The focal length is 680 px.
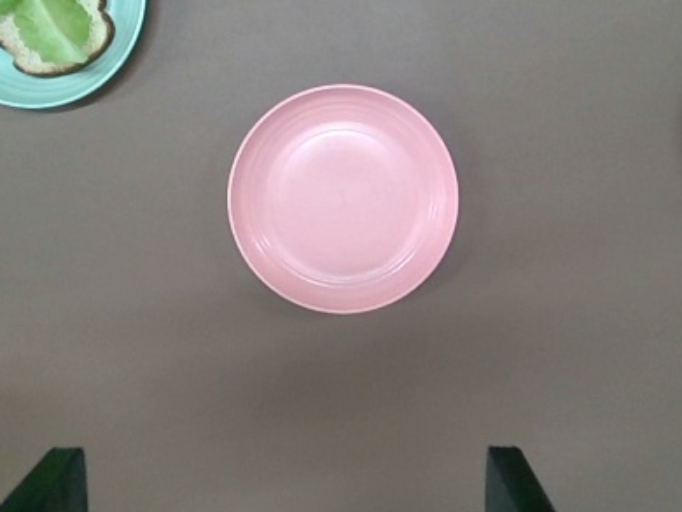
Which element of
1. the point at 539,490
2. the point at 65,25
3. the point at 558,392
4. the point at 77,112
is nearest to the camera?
the point at 539,490

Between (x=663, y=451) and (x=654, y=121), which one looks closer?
(x=654, y=121)

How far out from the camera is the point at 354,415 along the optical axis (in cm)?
63.9

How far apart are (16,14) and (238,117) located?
0.201m

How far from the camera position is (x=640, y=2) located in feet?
1.865

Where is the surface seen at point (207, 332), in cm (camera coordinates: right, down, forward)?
(-12.2, 6.9, 62.5)

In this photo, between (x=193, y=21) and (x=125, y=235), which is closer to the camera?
(x=193, y=21)

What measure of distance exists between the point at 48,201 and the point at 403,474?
1.348 feet

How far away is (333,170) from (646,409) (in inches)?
14.33

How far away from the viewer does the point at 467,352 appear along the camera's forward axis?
628mm

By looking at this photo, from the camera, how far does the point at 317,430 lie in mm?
642

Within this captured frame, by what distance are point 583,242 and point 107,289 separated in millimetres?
431

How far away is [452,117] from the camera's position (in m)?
0.588

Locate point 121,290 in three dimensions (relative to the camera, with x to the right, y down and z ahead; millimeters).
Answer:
(-200, 31, 617)

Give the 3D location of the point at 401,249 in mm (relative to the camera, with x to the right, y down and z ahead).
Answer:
(53, -7, 600)

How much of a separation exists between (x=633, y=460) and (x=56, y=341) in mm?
547

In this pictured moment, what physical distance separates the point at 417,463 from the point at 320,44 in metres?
0.393

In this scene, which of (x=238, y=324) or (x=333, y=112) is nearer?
(x=333, y=112)

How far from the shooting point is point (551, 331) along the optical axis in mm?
624

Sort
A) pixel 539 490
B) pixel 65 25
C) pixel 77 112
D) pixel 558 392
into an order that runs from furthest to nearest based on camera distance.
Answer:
pixel 558 392 > pixel 77 112 > pixel 65 25 > pixel 539 490

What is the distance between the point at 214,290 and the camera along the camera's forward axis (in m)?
0.617

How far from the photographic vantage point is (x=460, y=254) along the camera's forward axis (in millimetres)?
611

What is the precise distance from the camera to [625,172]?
0.597 meters
